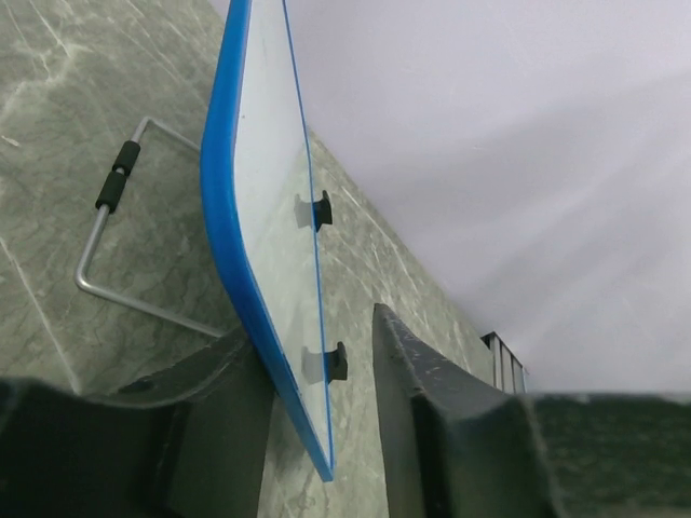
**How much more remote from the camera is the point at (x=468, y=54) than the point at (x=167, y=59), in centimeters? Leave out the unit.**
11.1

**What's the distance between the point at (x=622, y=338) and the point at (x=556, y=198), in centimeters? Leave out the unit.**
23.1

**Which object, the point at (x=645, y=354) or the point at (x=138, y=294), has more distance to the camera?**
point at (x=645, y=354)

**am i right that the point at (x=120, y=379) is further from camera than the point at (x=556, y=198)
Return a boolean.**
False

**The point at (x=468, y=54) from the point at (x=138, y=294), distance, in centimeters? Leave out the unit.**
43.5

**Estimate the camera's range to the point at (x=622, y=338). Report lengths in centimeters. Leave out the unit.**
57.9

